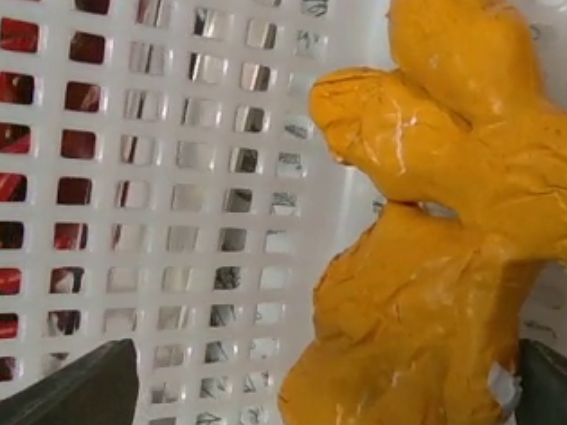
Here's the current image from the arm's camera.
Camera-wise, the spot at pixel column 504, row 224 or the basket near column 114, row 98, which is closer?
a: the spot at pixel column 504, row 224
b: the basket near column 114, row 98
a
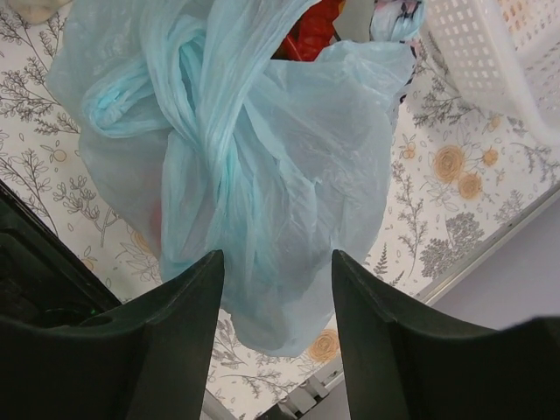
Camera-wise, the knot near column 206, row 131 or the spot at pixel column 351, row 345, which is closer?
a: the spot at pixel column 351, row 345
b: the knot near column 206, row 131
a
